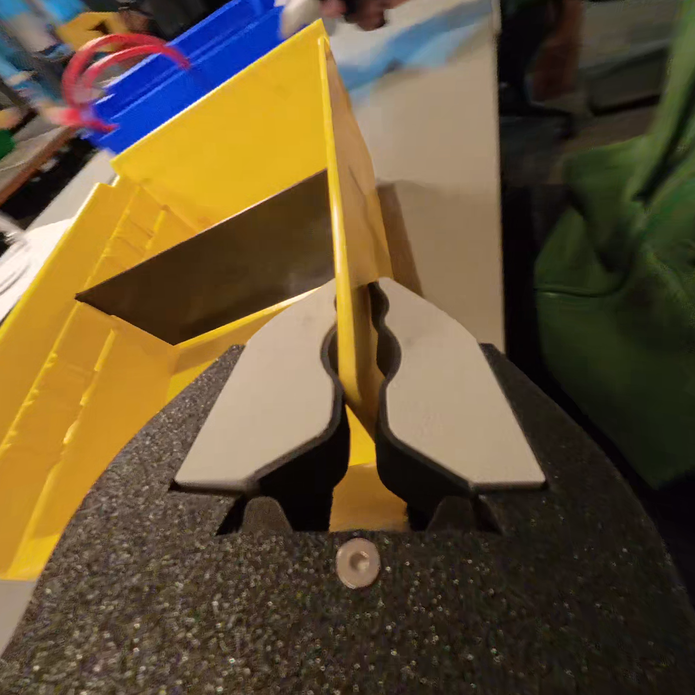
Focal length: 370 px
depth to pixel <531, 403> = 7.8 cm
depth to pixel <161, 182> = 31.4 cm
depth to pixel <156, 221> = 31.9 cm
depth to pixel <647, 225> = 22.3 cm
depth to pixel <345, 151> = 16.7 cm
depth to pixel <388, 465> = 7.5 cm
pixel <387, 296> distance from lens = 11.2 cm
